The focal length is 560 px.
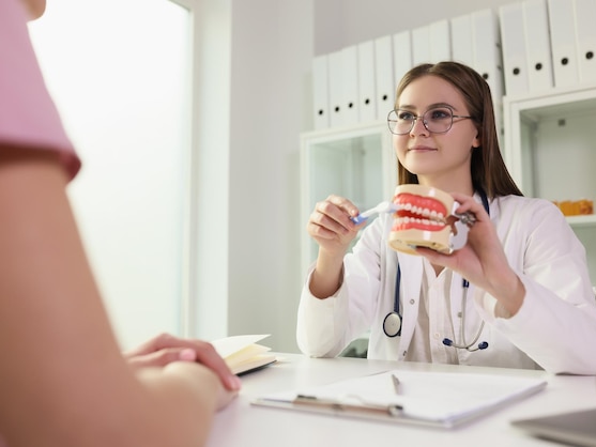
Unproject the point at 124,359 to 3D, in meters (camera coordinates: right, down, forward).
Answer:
(-0.12, 0.10, 0.40)

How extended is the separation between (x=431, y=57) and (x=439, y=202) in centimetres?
181

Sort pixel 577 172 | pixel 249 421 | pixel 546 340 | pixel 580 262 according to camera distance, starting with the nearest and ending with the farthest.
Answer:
pixel 249 421, pixel 546 340, pixel 580 262, pixel 577 172

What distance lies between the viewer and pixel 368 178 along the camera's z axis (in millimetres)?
2894

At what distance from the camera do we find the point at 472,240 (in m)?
1.15

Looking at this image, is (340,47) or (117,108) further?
(340,47)

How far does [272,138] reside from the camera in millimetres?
3240

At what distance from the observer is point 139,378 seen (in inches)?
16.9

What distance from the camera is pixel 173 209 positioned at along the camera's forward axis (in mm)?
3022

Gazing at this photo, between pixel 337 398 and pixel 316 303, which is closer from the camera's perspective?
pixel 337 398

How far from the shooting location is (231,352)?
1.12 metres

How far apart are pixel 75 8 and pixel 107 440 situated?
8.43ft

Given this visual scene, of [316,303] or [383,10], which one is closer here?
[316,303]

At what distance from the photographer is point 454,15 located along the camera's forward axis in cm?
292

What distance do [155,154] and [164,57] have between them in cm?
54

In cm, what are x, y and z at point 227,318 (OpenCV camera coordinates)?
(-36, 48, 286)

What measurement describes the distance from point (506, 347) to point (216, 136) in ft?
6.66

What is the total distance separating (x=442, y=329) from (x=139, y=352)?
0.95 metres

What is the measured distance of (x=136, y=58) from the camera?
9.28ft

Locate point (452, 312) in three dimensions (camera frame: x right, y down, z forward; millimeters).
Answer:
(414, 240, 1492)

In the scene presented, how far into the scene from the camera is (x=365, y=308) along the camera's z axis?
63.7 inches

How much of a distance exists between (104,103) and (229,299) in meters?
1.14

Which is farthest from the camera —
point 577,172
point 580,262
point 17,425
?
point 577,172
